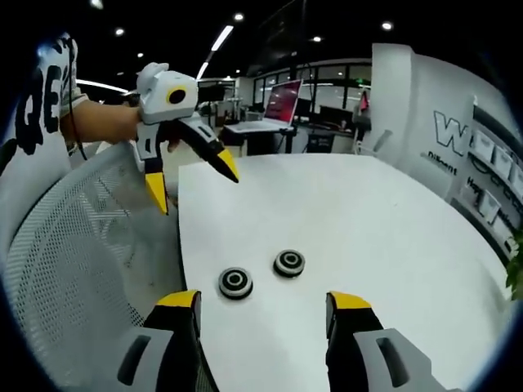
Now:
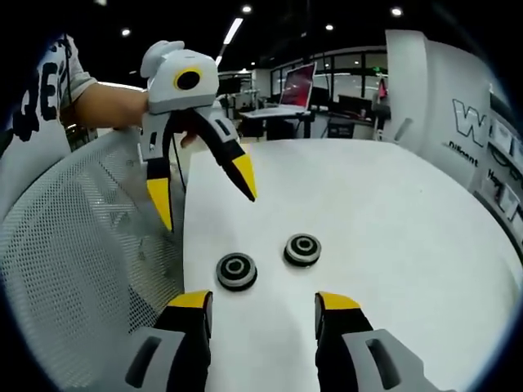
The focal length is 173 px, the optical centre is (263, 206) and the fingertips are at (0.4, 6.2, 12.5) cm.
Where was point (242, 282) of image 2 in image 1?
[241, 293]
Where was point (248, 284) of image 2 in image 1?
[245, 294]
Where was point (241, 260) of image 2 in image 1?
[239, 273]
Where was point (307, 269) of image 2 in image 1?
[294, 280]
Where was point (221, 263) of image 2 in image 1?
[223, 276]
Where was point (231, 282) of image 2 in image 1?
[232, 293]
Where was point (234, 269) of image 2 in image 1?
[234, 281]
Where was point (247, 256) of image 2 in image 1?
[243, 269]
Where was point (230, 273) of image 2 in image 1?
[231, 285]
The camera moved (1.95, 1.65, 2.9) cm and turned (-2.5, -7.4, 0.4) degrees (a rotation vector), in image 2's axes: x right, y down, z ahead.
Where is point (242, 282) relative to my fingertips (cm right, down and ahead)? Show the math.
Match in image 1: (241, 293)
Lens distortion: small
Corrected for the turn = (241, 293) rotated by (2.5, 7.4, -0.4) degrees = (264, 283)
Disparity in x = 264 - 242 = 22 px
Pixels from centre = 264 - 263 = 1 px
Depth = (focal length × move right - pixels from centre × move ahead) / disparity = (173 × 1.95 - 1 × 2.9) / 22 = (337.35 - 2.9) / 22 = 334.45 / 22 = 15.2 cm
Right of the camera ≈ -2.0 cm
Down from the camera ≈ 7.2 cm
From the fingertips = (right, down, depth) - fingertips = (-2.0, 7.2, 15.2) - (0.4, 6.2, 12.5) = (-2.4, 1.0, 2.7) cm
Between the fingers? no
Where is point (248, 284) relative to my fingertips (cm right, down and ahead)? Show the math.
Match in image 1: (245, 294)
Lens distortion: small
Corrected for the turn = (245, 294) rotated by (2.5, 7.4, -0.4) degrees = (268, 284)
Disparity in x = 268 - 248 = 20 px
Pixels from centre = 268 - 263 = 5 px
Depth = (focal length × move right - pixels from centre × move ahead) / disparity = (173 × 1.95 - 5 × 2.9) / 20 = (337.35 - 14.5) / 20 = 322.85 / 20 = 16.1 cm
Right of the camera ≈ -1.6 cm
Down from the camera ≈ 7.8 cm
From the fingertips = (right, down, depth) - fingertips = (-1.6, 7.8, 16.1) - (0.4, 6.2, 12.5) = (-2.0, 1.6, 3.6) cm
Between the fingers? no
